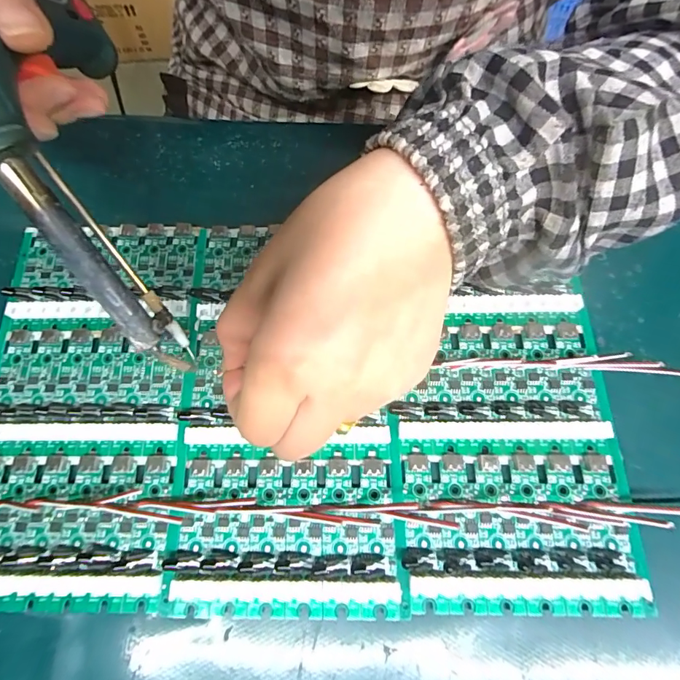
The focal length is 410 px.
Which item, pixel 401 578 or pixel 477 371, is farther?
pixel 477 371

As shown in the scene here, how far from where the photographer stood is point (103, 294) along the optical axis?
0.500 feet

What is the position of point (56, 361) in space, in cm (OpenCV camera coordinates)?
(-14.7, 1.1, 19.8)

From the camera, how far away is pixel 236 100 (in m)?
0.283

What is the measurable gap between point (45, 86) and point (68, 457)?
167 mm

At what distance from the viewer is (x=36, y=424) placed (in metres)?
0.185

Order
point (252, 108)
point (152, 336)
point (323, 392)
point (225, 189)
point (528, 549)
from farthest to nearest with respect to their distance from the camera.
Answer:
point (252, 108)
point (225, 189)
point (528, 549)
point (152, 336)
point (323, 392)

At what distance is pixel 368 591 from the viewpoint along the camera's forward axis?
0.567ft

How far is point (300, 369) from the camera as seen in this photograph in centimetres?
13.2

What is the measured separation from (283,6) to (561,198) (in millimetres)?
152

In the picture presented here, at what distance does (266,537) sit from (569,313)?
185mm

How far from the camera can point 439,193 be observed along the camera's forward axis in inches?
5.39

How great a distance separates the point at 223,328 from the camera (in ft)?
0.575

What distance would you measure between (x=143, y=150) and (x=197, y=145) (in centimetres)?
3.5

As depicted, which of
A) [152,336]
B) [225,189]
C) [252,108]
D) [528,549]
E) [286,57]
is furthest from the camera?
[252,108]

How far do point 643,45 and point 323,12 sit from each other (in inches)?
5.41

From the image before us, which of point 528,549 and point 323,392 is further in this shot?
point 528,549

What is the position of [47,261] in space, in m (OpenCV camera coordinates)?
(-0.166, -0.045, 0.214)

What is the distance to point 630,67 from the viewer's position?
0.172 meters

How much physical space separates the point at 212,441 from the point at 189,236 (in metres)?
0.115

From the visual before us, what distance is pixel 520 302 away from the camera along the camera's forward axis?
218 mm

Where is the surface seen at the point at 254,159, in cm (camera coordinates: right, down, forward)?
(-5.3, -11.2, 24.3)

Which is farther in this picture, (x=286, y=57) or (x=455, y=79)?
(x=286, y=57)
